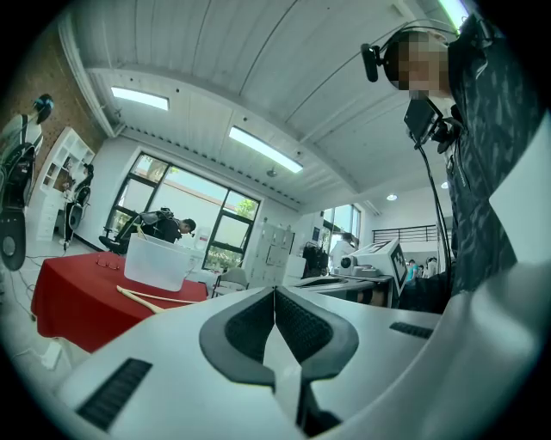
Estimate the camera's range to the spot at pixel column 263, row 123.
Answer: 154.2 cm
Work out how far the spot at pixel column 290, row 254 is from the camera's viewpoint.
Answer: 336.4 cm
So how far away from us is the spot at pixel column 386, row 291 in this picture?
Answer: 12.4 cm
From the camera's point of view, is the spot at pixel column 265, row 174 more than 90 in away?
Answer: yes
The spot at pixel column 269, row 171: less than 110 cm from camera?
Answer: no
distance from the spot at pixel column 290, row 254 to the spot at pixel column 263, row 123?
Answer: 295.6 cm
